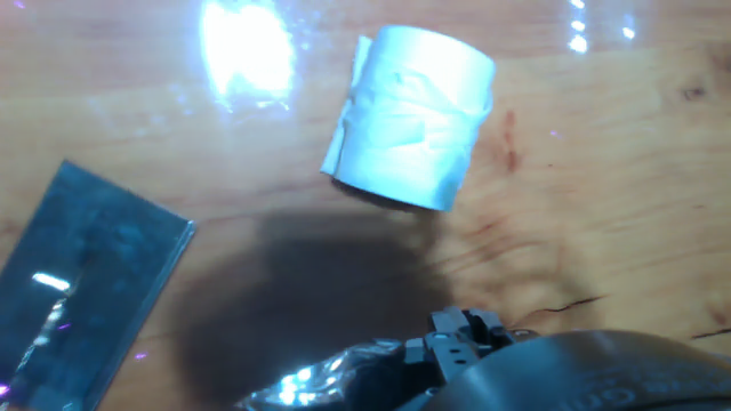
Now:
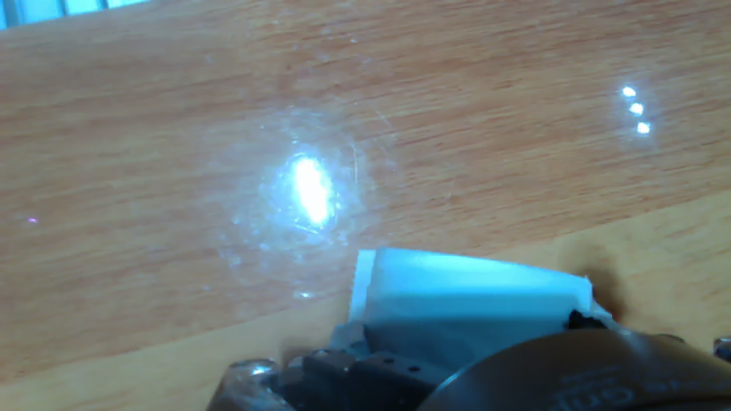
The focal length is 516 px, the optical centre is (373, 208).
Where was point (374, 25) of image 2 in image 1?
out of view
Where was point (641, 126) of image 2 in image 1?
out of view
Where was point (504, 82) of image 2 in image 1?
out of view
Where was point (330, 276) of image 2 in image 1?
[335, 70]
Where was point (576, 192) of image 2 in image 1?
[503, 36]
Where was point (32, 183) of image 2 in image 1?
out of view
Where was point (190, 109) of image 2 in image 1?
out of view
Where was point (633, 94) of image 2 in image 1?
out of view
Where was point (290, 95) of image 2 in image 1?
out of view
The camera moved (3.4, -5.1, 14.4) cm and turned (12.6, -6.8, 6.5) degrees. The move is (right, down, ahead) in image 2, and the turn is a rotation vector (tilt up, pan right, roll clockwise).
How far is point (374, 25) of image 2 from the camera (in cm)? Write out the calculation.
Same point in image 1: out of view, so can't triangulate
Depth by eye ≈ 27.7 cm
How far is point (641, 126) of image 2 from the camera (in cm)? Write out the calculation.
Same point in image 1: out of view, so can't triangulate
Depth by eye ≈ 28.7 cm
